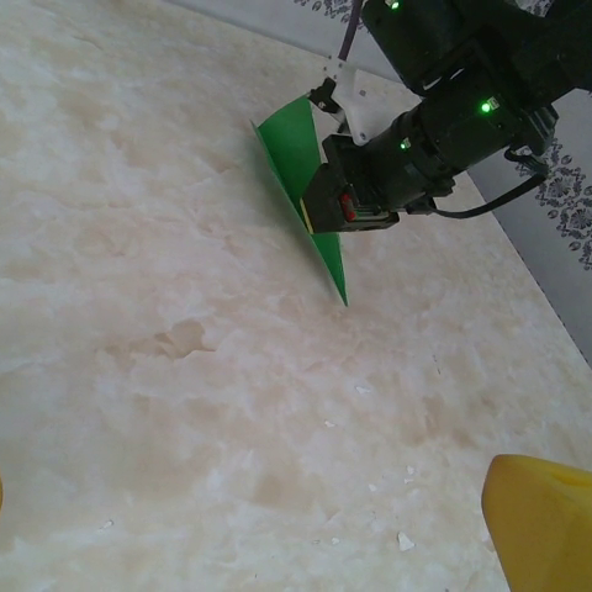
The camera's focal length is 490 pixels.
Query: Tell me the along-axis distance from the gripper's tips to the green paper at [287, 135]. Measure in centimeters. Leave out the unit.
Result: 41.2
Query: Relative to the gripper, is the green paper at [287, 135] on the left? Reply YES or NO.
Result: NO.
